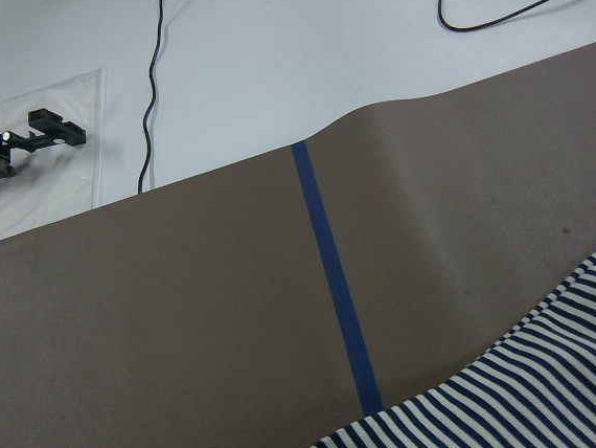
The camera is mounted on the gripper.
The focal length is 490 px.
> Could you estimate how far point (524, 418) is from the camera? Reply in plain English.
The camera sees point (524, 418) at a depth of 0.196 meters.
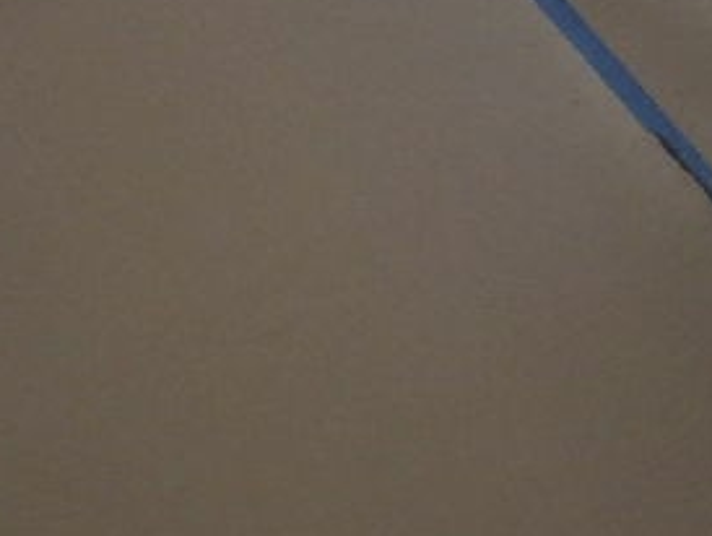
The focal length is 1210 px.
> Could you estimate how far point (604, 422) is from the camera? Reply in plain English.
The camera sees point (604, 422) at a depth of 0.391 meters.
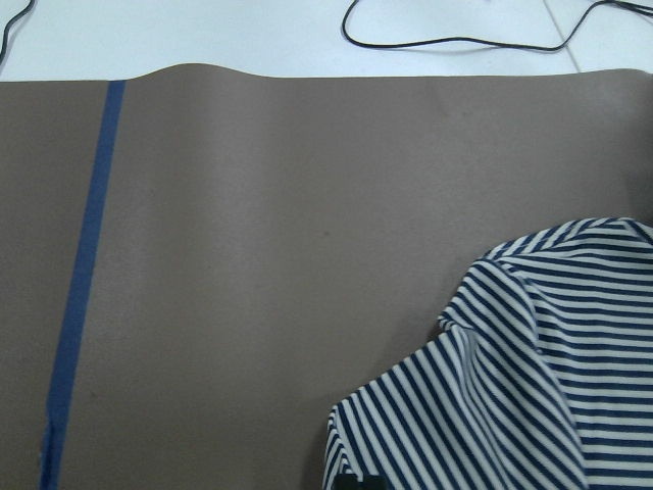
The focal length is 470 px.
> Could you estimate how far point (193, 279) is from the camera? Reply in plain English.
The camera sees point (193, 279) at a depth of 0.234 meters.
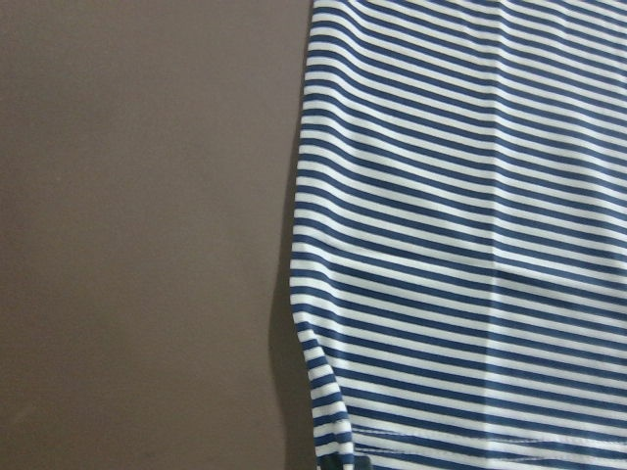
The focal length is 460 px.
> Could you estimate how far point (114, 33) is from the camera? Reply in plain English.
The camera sees point (114, 33) at a depth of 0.175 meters.
